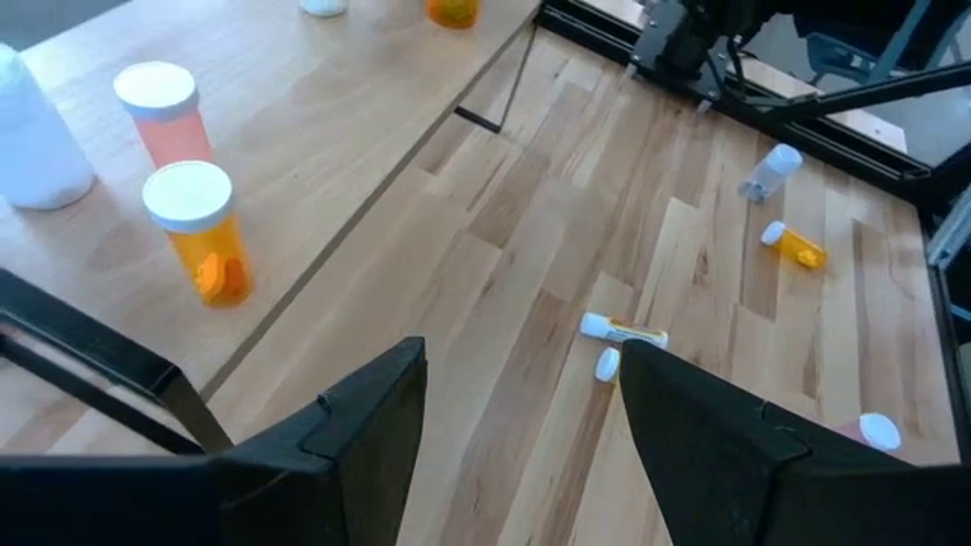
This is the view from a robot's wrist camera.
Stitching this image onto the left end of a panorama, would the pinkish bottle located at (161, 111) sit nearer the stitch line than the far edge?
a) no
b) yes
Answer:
a
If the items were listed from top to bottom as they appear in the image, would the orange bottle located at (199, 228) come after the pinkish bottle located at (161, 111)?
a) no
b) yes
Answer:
b
